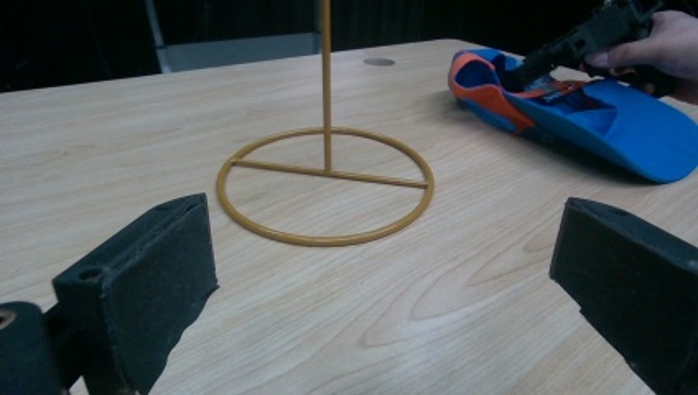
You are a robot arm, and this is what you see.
| real distance the stand at [326, 97] to pixel [484, 185] | 5.3in. |
| the stand at [326, 97] z-depth | 9.5in. |
| farther from camera (the cap at [626, 124] vs pixel [553, 204]) | The cap at [626, 124]. |
| camera-to-pixel [76, 229] distance | 8.5in. |
